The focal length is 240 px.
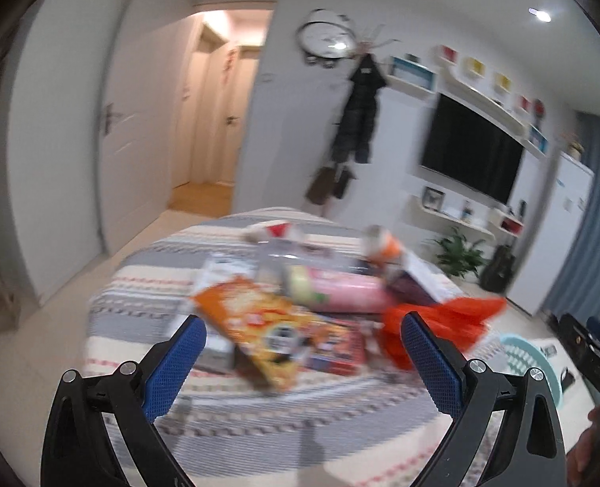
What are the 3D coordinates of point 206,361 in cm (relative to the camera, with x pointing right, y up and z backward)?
(-7.9, -9.9, -17.7)

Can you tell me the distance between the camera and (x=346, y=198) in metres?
1.85

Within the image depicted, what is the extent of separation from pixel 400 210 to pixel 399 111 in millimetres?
803

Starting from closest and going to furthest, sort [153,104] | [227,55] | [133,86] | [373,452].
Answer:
[373,452]
[133,86]
[153,104]
[227,55]

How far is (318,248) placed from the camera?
0.32 meters

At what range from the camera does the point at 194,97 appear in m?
2.51

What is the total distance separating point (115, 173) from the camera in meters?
1.25

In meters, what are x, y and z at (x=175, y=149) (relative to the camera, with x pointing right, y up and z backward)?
(-1.490, 1.129, -2.499)

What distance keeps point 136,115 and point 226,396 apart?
1.87 m

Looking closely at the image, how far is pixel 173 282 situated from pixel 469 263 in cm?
207.2

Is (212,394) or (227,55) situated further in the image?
(227,55)

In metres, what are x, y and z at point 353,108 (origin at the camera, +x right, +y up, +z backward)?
(0.292, 0.750, -1.178)

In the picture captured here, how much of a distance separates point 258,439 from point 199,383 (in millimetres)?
69

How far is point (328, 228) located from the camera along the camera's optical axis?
1.714ft

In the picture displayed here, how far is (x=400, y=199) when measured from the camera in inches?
71.75

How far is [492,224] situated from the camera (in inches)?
71.76

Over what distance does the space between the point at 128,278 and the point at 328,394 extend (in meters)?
0.27

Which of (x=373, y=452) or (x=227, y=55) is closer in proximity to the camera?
(x=373, y=452)

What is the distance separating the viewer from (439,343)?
2.99 inches

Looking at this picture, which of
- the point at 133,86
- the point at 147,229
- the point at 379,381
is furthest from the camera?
the point at 147,229

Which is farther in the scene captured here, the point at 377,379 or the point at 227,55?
the point at 227,55

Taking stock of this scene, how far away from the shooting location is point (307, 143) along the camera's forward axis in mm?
1685

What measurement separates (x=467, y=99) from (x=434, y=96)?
0.35m
